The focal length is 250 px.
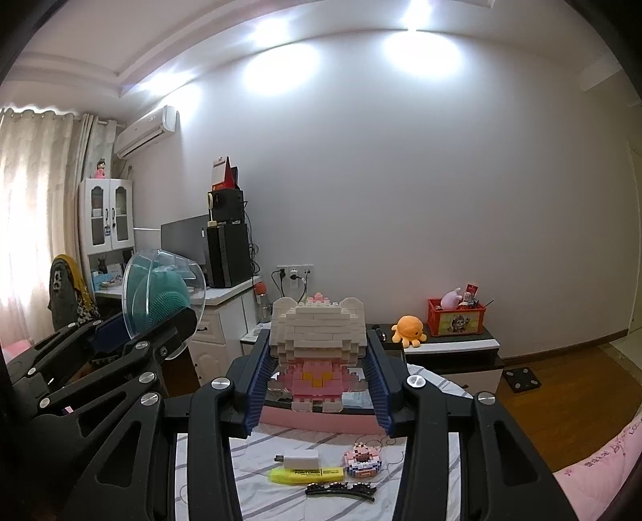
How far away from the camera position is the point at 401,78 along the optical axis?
1.178 metres

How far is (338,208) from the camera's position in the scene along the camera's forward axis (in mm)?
1459

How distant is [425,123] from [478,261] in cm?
92.8

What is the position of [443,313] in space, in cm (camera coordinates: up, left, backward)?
(-21.3, -69.6, -121.4)

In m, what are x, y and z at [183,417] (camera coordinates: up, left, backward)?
(-0.046, 0.042, -0.061)

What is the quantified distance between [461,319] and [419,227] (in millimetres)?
594

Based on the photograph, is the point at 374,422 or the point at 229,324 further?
the point at 229,324

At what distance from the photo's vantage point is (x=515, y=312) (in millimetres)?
1288

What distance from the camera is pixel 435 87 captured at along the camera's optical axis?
1137 mm

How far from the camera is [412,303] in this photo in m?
1.455

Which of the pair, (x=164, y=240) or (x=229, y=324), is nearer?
(x=229, y=324)

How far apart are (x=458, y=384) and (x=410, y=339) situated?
38.8cm

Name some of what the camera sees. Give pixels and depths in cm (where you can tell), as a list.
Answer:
- striped sheet (280,493)
- charger (300,458): 26.8 cm

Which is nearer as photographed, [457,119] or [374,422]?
[374,422]

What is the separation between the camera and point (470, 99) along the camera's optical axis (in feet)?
3.578

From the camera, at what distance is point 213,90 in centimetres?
149.4

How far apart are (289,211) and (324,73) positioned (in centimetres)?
104.4

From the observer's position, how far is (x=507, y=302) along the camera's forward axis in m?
1.294
